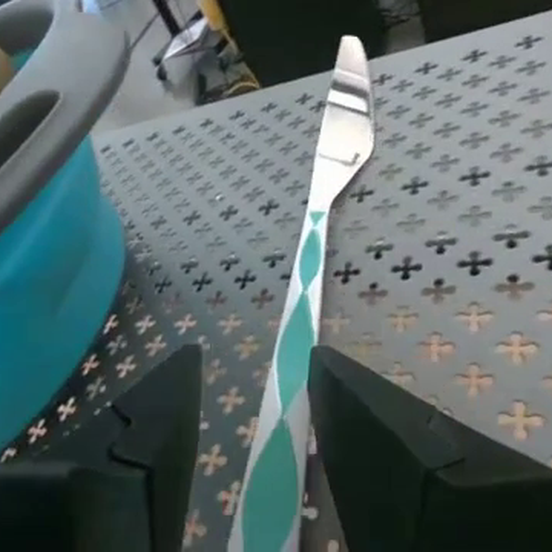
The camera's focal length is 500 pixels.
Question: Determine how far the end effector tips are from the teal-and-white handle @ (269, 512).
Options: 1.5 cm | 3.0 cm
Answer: 3.0 cm

